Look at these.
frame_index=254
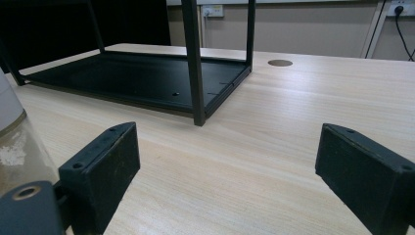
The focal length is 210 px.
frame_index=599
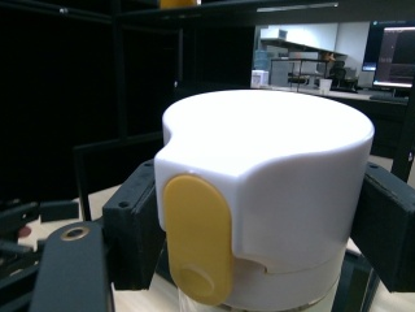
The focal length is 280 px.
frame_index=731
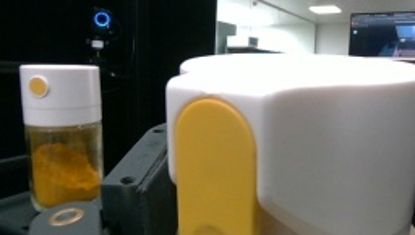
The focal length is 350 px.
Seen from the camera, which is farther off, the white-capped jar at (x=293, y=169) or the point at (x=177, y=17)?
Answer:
The point at (x=177, y=17)
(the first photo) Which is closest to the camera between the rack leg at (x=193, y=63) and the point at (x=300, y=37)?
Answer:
The rack leg at (x=193, y=63)
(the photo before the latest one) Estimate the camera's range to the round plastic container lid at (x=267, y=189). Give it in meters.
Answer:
Approx. 0.06 m
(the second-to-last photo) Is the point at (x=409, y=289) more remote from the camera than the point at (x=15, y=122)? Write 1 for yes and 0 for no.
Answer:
0
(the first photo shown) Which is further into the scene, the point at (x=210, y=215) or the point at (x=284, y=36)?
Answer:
The point at (x=284, y=36)
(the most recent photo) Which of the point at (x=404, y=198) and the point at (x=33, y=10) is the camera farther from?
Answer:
The point at (x=33, y=10)
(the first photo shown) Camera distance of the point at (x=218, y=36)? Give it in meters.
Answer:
Approx. 1.56 m
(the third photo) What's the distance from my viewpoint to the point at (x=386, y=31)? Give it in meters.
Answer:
Approx. 3.92 m
